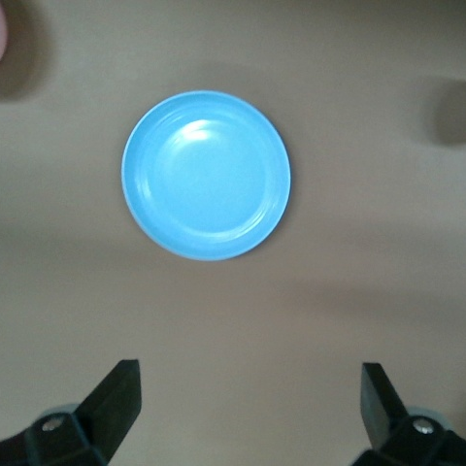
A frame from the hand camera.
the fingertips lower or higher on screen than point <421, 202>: lower
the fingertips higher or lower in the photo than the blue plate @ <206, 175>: lower
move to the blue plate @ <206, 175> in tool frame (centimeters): left 7.6, up 9.7, forward 31.4
